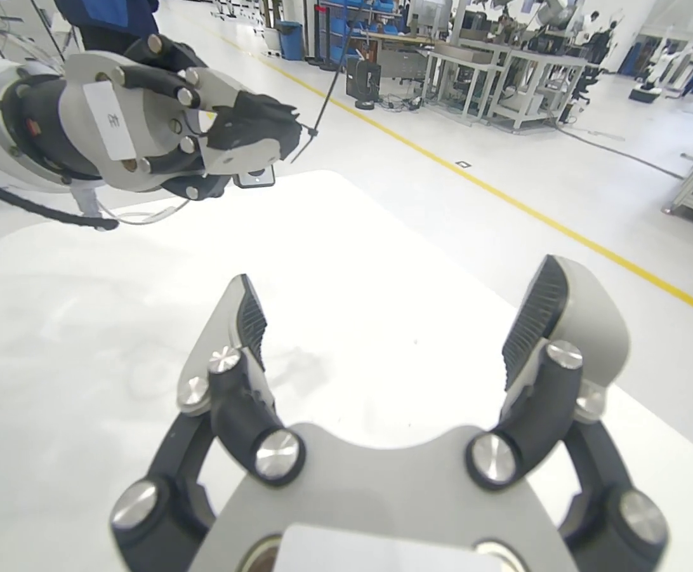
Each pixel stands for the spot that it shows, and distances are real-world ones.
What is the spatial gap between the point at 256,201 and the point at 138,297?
0.935ft

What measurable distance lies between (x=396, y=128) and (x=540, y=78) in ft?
5.948

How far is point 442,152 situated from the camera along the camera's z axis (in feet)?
8.478

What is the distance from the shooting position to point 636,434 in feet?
1.049

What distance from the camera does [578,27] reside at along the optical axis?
100.92 inches

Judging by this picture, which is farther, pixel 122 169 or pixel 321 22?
pixel 321 22

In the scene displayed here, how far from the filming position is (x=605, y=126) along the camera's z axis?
3416 millimetres

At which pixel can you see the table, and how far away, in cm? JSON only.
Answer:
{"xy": [370, 240], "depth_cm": 56.1}

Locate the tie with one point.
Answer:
(332, 86)

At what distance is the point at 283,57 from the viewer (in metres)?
4.584

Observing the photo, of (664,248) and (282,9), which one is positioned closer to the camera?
(664,248)

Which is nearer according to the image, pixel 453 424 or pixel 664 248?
pixel 453 424

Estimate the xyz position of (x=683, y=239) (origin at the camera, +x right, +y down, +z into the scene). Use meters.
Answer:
(2.454, -0.333, 1.690)

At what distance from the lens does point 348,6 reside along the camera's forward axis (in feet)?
12.167

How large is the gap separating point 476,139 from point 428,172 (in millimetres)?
1228

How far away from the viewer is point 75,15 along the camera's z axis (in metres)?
1.582

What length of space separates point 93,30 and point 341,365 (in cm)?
243.7

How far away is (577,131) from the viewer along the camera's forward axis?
10.666ft

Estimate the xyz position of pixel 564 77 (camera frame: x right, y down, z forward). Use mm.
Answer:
(2785, -2665, 2981)
